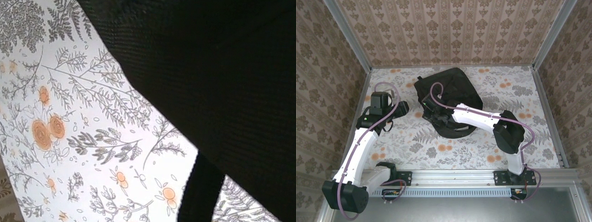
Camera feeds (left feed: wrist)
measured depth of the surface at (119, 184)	28.0 centimeters.
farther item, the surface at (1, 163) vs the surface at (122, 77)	The surface at (1, 163).
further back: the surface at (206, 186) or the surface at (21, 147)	The surface at (21, 147).
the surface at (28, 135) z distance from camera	37.7 centimeters.
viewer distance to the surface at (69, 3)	26.6 centimeters.
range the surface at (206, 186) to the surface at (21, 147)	38.1 centimeters.
